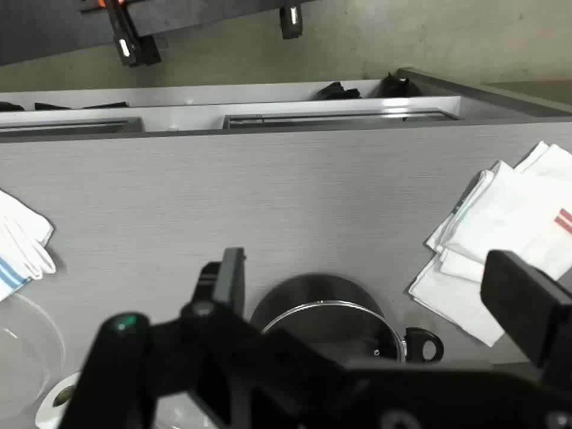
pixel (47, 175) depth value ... 65 centimetres
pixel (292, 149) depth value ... 67 centimetres
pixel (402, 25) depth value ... 154 centimetres
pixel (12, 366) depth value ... 75 centimetres
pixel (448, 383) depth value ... 9 centimetres
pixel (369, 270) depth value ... 76 centimetres
